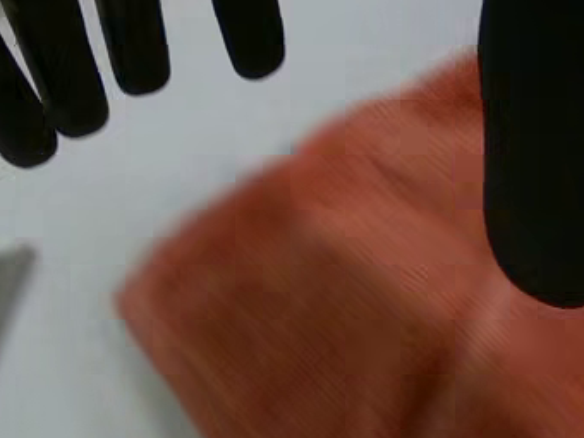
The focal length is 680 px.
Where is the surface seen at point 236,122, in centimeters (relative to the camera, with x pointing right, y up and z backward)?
(-2.8, 4.7, -33.3)

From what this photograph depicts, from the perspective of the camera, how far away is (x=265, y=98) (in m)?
0.337

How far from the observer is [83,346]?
284 mm

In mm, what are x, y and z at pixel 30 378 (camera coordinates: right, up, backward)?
(-113, -69, -279)

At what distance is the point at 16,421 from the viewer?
269 millimetres

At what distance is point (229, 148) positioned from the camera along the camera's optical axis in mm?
324

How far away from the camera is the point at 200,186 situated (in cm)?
31.5

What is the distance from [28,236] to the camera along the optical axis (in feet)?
1.061

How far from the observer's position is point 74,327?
29.0 centimetres

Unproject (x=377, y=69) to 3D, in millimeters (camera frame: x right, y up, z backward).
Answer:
(40, 72, -331)

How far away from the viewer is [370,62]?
334mm

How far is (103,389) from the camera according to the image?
0.271m
